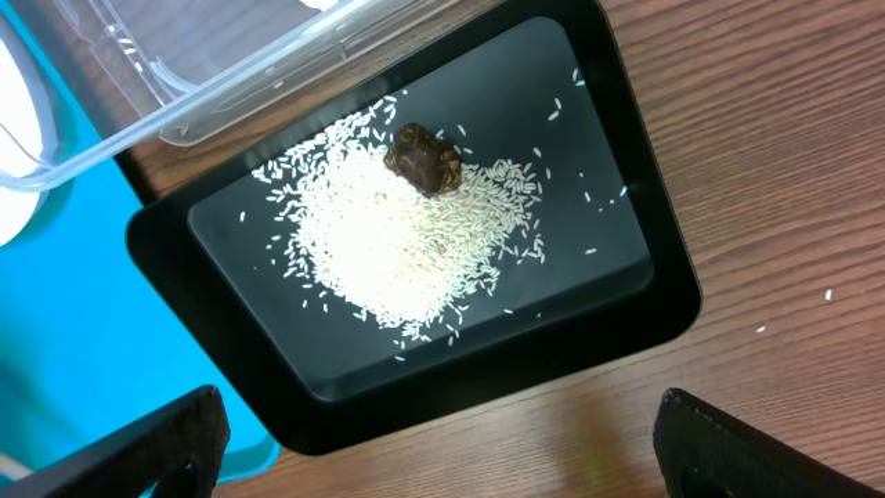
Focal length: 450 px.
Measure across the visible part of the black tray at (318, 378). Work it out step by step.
Actual size ~ 19.4 cm
Opposite edges: (352, 90), (462, 406)
Size in pixels = sqrt((462 - 352)**2 + (406 - 90)**2) = 335 px
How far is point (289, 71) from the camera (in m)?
0.238
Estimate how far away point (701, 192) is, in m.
0.247
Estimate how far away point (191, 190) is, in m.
0.259
